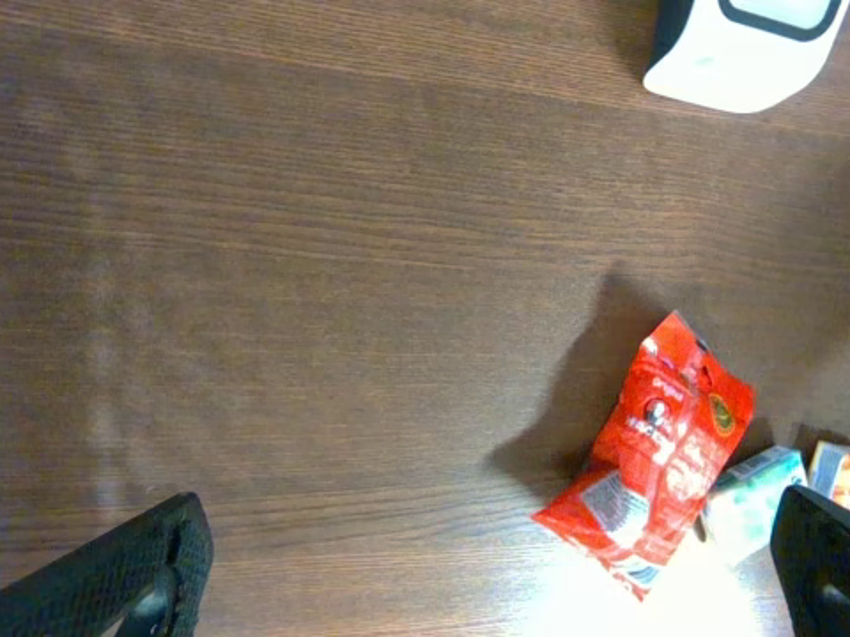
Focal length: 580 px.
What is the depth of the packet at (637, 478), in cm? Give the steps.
Real span ≈ 14.4 cm
Edge pixels: (590, 555), (714, 357)
Apparent span = √((714 − 590)² + (555 − 357)²) = 234 px
Distance from the camera = focal length × real span / apparent span = 580 × 14.4 / 234 = 35.7 cm
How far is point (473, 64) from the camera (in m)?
0.335
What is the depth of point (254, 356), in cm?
32.4
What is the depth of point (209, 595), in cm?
33.2
